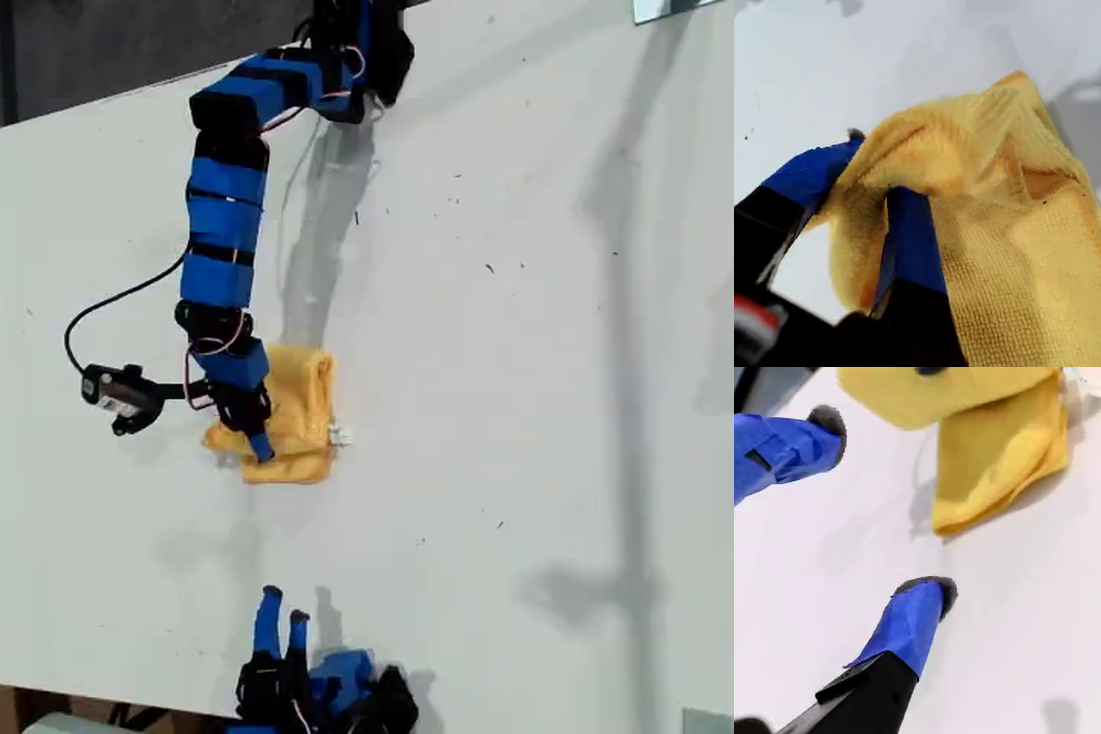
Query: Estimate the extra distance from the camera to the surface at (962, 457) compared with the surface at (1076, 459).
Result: About 5.4 centimeters.
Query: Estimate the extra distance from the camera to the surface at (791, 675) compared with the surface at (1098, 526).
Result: About 17.1 centimeters.
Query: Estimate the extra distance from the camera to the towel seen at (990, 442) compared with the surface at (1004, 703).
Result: About 5.8 centimeters.
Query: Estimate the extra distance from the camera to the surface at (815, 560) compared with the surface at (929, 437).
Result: About 7.2 centimeters.
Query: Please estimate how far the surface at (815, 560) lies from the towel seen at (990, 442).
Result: That's roughly 22.0 centimeters.
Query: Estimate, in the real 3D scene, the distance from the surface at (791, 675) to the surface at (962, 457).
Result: Somewhere around 23.0 centimeters.
